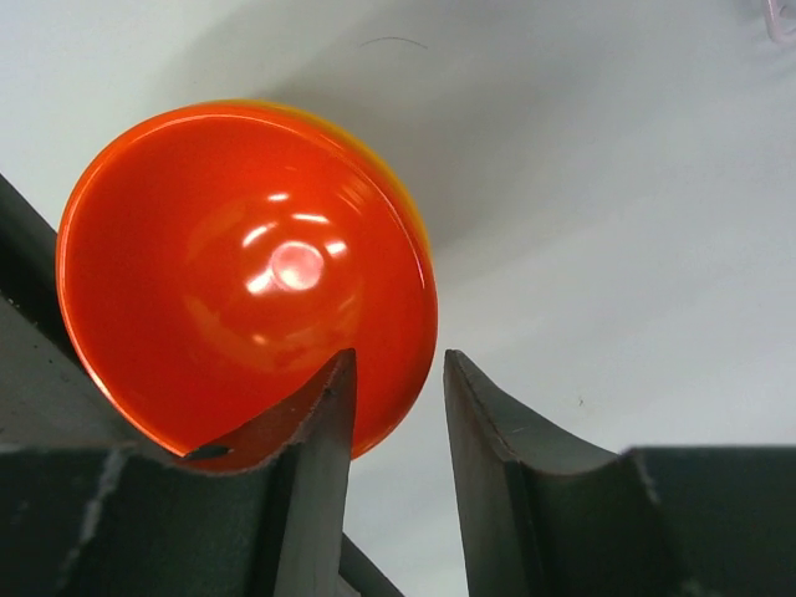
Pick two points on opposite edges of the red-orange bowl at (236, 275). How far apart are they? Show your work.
Real size ≈ 11.6 cm
Edges: (56, 277), (434, 282)
Size in pixels = √((434 - 56)² + (282 - 277)²) = 378 px
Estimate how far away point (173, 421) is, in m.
0.17
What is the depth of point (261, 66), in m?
0.18
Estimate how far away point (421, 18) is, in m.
0.17
